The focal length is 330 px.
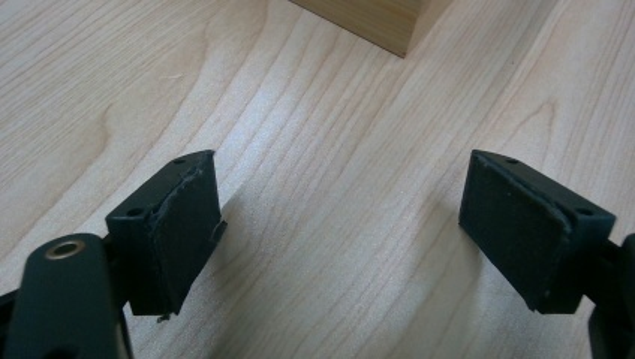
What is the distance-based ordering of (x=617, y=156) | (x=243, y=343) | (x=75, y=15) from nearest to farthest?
(x=243, y=343) → (x=617, y=156) → (x=75, y=15)

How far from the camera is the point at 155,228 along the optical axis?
0.210 ft

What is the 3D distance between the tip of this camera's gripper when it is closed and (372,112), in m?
0.029

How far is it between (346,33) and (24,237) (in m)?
0.133

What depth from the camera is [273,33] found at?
5.31 inches

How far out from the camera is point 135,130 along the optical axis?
4.52 inches

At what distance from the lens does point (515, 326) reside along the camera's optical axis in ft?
0.292

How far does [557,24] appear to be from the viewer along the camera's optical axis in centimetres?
13.9

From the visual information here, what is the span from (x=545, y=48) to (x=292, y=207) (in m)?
0.124

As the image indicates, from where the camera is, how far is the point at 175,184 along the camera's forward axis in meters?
0.074

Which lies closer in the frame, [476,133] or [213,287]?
[213,287]

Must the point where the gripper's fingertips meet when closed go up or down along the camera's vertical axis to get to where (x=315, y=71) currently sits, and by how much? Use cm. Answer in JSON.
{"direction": "up", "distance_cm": 4.4}

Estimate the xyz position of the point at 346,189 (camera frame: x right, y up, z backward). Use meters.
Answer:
(0.009, -0.003, -0.106)

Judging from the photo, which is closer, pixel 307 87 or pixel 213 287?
pixel 213 287

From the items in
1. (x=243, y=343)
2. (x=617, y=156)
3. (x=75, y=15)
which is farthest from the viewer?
(x=75, y=15)

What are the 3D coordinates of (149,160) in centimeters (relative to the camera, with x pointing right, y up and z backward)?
(-5.7, 0.6, -11.0)

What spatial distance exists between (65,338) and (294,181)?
0.233ft

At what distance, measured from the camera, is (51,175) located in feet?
0.352

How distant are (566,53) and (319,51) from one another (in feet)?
0.332

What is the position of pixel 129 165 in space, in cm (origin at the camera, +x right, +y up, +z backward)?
(-6.3, 0.5, -10.9)

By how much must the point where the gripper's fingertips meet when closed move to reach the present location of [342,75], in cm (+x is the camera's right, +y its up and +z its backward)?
(0.0, 4.2, -1.4)

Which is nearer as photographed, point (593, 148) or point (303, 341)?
point (303, 341)

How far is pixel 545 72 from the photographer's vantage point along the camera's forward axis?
0.128 meters

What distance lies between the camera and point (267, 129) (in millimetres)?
115

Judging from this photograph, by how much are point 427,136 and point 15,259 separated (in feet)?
0.444

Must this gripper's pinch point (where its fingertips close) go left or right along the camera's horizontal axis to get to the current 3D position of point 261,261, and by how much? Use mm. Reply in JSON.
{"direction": "left", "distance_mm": 26}

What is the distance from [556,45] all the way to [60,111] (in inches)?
7.73
